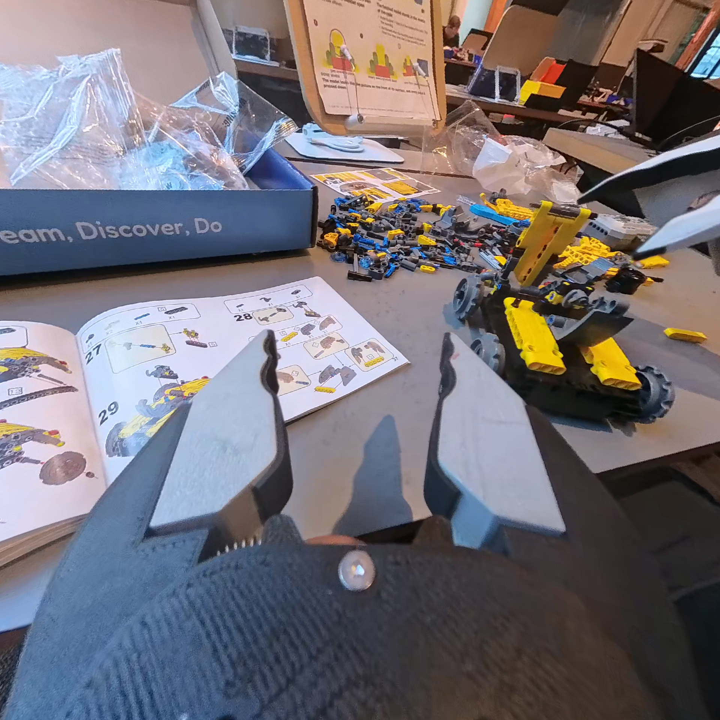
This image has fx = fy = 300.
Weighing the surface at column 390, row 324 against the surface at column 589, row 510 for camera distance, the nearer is the surface at column 589, row 510.
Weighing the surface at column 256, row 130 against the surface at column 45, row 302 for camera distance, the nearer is the surface at column 45, row 302.
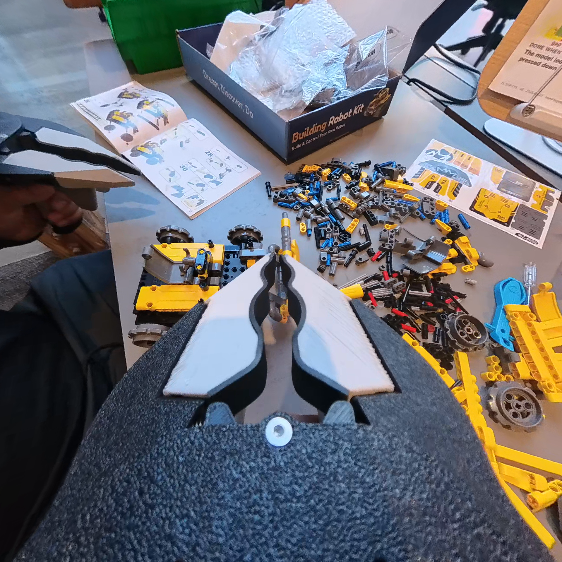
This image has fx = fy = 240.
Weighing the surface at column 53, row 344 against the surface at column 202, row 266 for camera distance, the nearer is the surface at column 202, row 266.
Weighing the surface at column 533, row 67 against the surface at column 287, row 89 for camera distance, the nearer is the surface at column 533, row 67.
